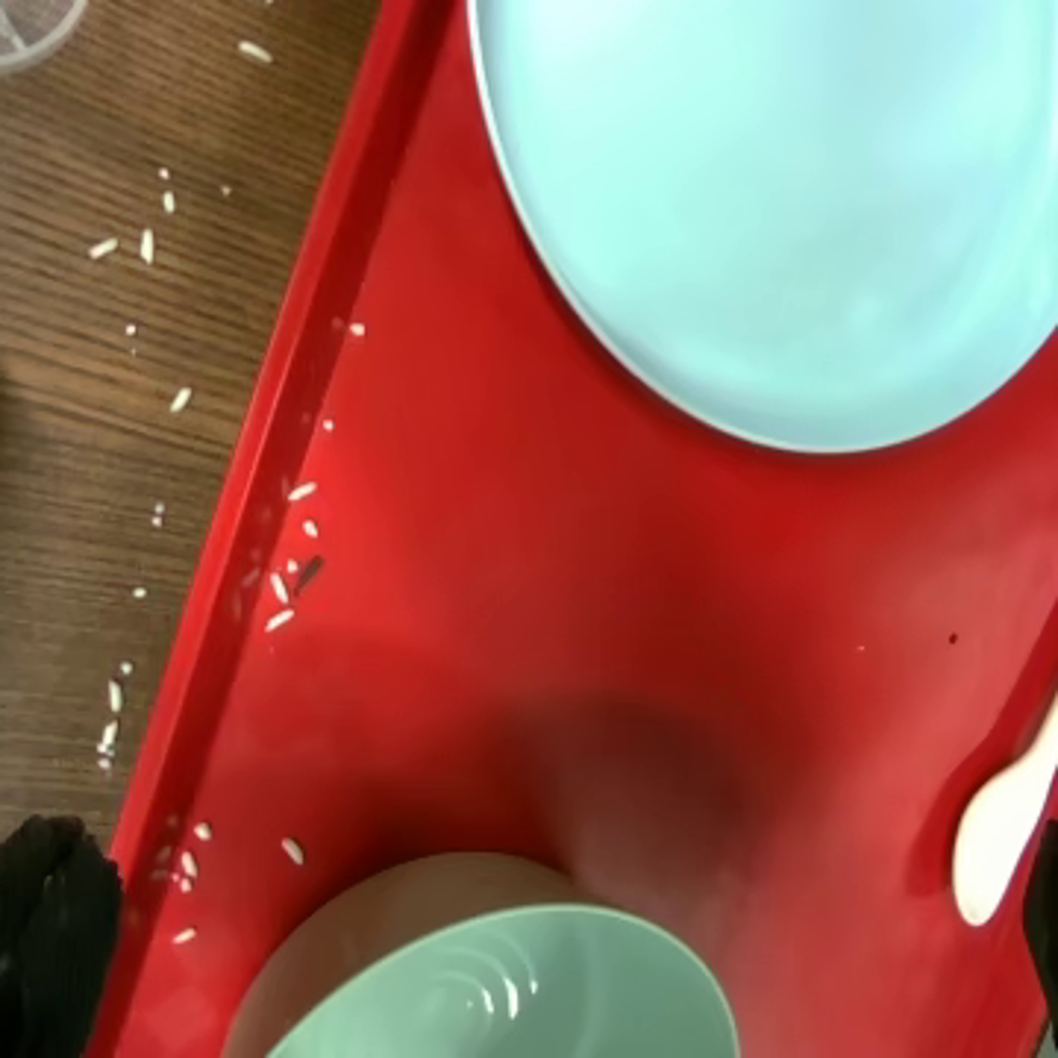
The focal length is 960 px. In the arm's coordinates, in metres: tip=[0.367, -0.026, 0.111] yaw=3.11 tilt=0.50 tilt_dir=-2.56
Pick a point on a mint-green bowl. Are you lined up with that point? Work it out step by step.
Mint-green bowl: at (483, 985)
Going straight down, the gripper lands at: (337, 599)
Error right in the picture ≈ 0.031 m
Error up in the picture ≈ -0.102 m
Picture right, in the arm's axes = (cos(yaw), sin(yaw)) = (cos(3.11), sin(3.11)) = (-1.000, 0.032)
Picture up, in the arm's axes = (-sin(yaw), cos(yaw)) = (-0.032, -1.000)
Move = error right × picture right + error up × picture up = 0.031 × (-1.000, 0.032) + (-0.102) × (-0.032, -1.000) = (-0.028, 0.103) m
Goal = tip + move = (0.367, -0.026) + (-0.028, 0.103) = (0.339, 0.077) m
Length of the move = √((-0.028)² + 0.103²) = 0.107 m
Lined up (within 0.02 m)? 0.107 ≥ 0.02, so no
